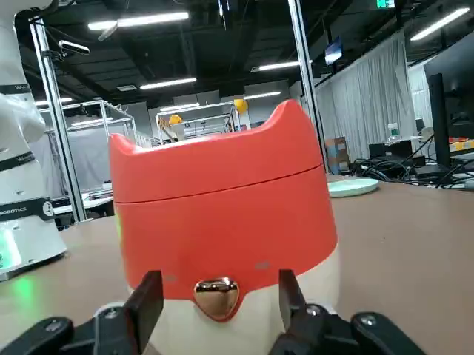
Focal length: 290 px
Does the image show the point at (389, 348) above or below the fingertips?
Below.
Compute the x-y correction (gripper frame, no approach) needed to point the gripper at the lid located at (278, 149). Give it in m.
right by 0.033 and up by 0.070
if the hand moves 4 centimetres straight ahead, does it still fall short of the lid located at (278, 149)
Nope.
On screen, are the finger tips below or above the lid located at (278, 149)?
Below.
